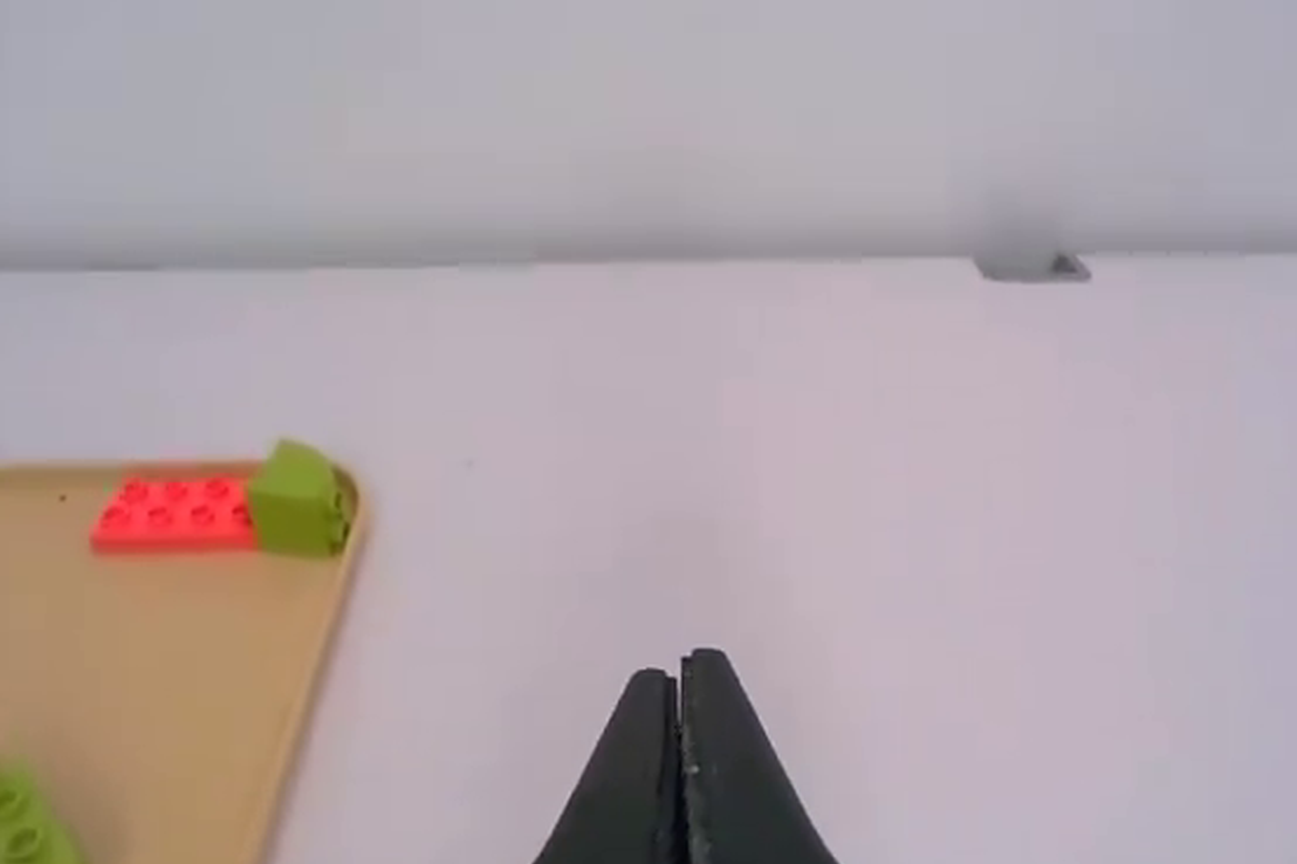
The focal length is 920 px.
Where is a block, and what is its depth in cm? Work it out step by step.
Location: (155, 516)
Edge pixels: (101, 516), (249, 516)
Span in the image = 249 − 101 = 148 px
Actual span ≈ 5.8 cm
Distance from the camera = focal length × actual span ÷ span in the image = 920 × 5.8 ÷ 148 = 36.1 cm
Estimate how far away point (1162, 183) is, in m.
0.58
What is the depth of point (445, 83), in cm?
52.3
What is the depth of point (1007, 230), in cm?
59.0
